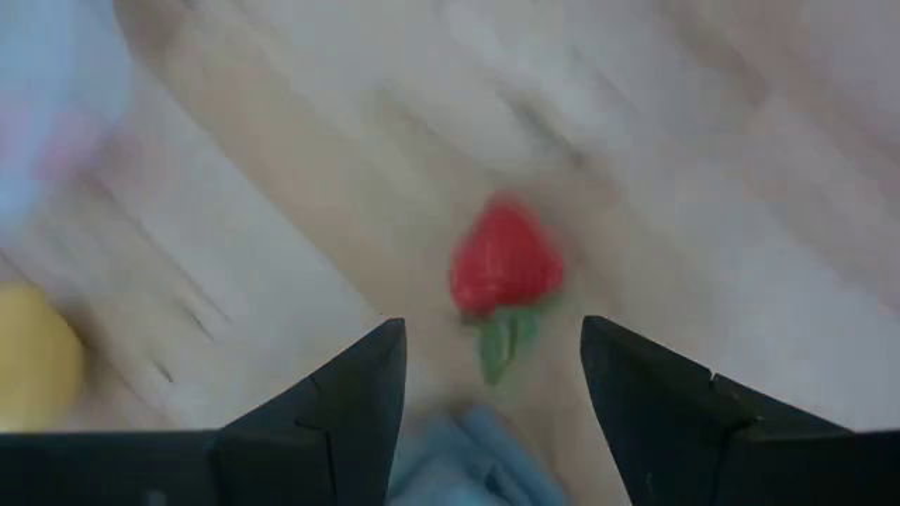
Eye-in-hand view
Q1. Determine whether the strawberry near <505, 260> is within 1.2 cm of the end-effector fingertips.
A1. No.

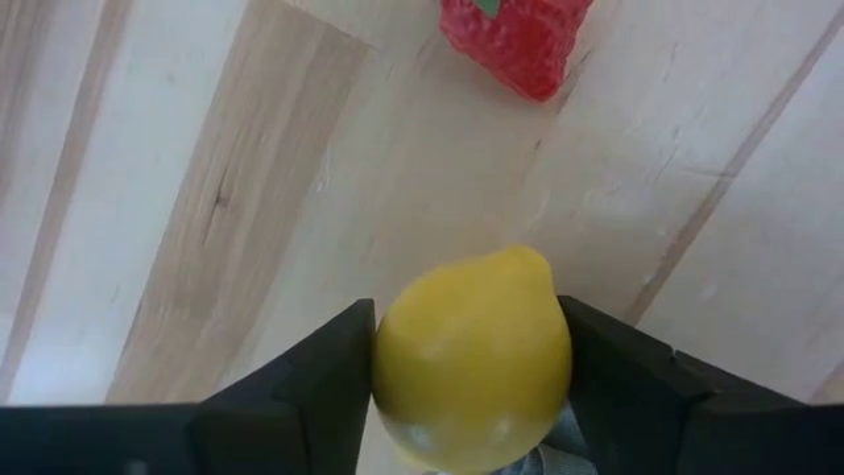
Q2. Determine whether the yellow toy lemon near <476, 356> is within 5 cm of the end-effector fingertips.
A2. Yes.

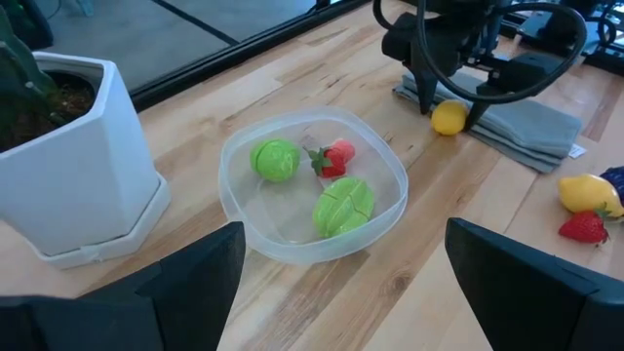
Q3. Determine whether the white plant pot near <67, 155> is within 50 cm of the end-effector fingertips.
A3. Yes.

